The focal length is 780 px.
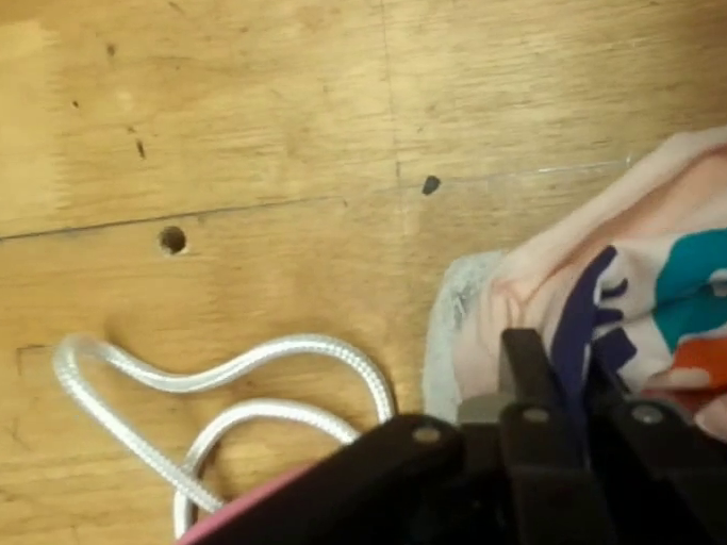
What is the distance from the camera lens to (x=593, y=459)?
0.137 meters

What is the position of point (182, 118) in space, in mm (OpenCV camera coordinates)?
(-61, -52, 270)

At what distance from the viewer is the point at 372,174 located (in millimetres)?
252

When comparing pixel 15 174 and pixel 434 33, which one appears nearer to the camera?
pixel 434 33

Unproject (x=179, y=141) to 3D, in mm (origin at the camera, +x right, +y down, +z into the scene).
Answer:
(-62, -45, 269)

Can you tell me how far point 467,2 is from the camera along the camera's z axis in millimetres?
246

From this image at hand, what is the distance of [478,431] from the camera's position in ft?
0.425

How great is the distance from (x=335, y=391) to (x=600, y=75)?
12.9 centimetres

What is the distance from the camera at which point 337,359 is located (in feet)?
0.830

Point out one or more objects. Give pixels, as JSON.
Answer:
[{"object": "smaller rope", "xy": [296, 348]}]

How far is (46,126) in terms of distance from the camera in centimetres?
28.2

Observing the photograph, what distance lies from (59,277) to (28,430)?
55mm

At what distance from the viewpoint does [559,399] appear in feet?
0.463

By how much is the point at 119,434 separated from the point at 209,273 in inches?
2.31

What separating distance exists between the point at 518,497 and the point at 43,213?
23.2 cm

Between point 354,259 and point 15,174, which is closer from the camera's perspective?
point 354,259

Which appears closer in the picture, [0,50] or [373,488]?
[373,488]

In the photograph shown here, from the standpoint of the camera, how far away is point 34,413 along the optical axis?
0.279 m
